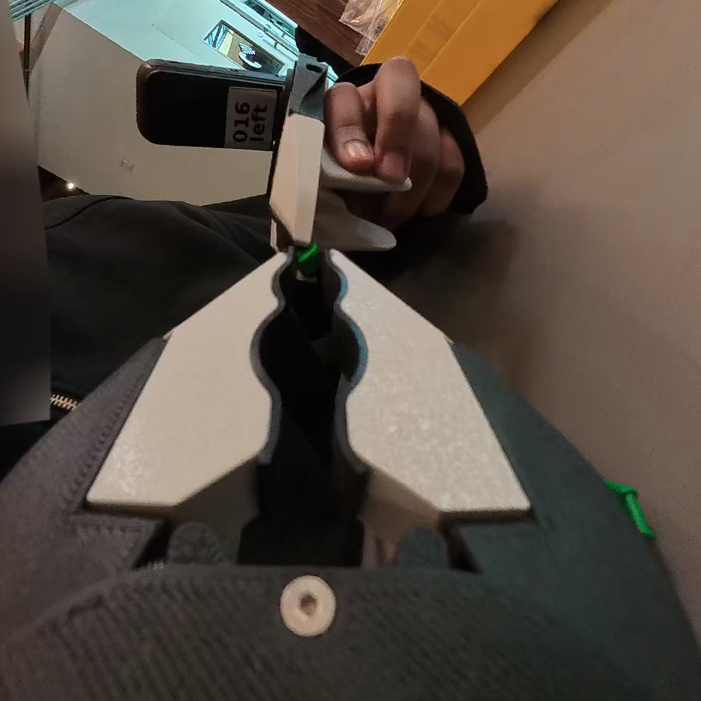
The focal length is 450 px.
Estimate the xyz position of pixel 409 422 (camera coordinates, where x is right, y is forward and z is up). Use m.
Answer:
(0.009, 0.080, -0.011)

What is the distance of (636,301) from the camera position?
0.167 m

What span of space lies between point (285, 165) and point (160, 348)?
0.107m

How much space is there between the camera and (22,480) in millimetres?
66

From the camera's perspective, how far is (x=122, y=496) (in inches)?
2.57

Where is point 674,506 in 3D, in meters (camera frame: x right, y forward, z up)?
(0.083, 0.133, -0.038)

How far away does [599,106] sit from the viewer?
234mm

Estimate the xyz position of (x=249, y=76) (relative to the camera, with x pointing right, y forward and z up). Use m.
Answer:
(-0.060, 0.241, 0.162)

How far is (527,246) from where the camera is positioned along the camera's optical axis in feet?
0.769

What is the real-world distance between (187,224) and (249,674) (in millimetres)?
329

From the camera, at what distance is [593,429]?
162 mm

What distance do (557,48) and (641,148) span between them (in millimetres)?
166

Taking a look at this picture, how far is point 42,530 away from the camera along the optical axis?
0.061m

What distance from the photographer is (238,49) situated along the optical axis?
13.702 ft

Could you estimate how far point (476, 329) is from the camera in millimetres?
241

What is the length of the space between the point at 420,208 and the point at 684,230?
118 millimetres
